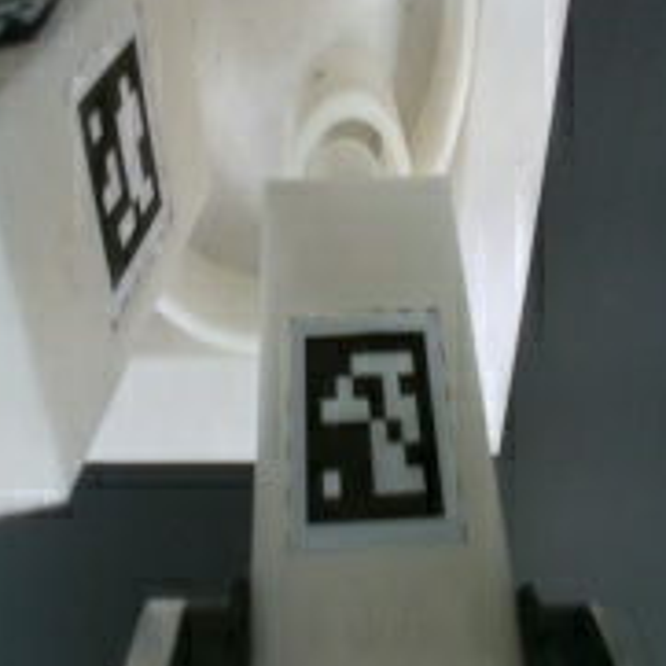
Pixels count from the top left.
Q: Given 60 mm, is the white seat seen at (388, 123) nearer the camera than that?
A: no
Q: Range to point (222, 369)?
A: 162 mm
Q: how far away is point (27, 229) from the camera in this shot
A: 84 mm
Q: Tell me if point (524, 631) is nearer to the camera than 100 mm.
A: yes
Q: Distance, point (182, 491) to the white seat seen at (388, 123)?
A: 112 mm
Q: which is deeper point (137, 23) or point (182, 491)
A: point (182, 491)
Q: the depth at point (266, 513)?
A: 79 mm
